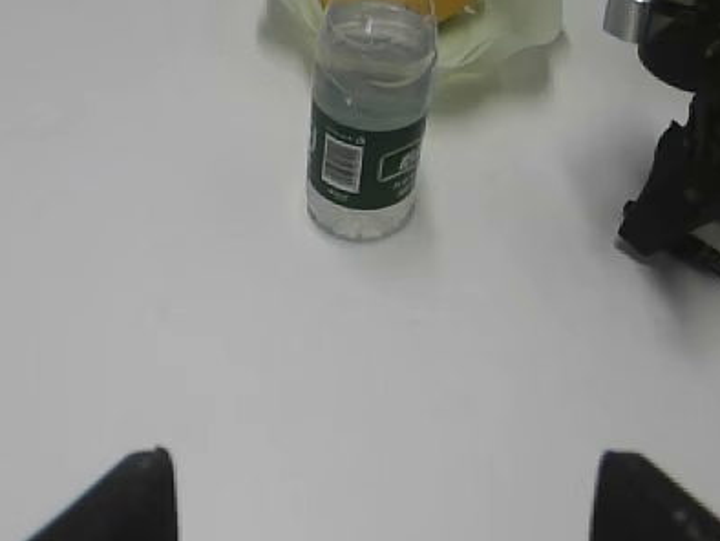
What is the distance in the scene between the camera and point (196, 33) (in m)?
0.596

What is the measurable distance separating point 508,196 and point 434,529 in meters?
0.213

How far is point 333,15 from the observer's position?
40.6cm

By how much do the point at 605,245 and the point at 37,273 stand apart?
29.9 cm

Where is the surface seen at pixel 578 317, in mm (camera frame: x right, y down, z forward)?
(111, 24, 458)

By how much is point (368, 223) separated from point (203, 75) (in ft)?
0.559

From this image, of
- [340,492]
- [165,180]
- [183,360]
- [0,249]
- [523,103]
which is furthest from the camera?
[523,103]

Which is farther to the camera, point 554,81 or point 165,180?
point 554,81

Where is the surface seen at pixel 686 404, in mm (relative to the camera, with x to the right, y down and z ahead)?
(155, 64, 427)

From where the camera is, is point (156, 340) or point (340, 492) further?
point (156, 340)

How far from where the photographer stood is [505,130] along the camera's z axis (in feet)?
1.820

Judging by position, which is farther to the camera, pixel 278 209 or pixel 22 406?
pixel 278 209

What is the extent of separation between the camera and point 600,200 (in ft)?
1.705

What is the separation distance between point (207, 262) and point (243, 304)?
34 mm

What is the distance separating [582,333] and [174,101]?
0.912ft

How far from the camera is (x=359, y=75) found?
0.406m

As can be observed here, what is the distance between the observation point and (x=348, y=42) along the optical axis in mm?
401

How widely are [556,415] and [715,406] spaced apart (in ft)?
0.256

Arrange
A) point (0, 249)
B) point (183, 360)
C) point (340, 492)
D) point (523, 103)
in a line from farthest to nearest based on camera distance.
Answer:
point (523, 103), point (0, 249), point (183, 360), point (340, 492)

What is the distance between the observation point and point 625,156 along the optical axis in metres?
0.548

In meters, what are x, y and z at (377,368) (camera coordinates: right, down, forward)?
(0.008, 0.047, 0.427)

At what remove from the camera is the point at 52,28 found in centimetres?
58.6

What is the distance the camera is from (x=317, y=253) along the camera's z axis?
473 mm
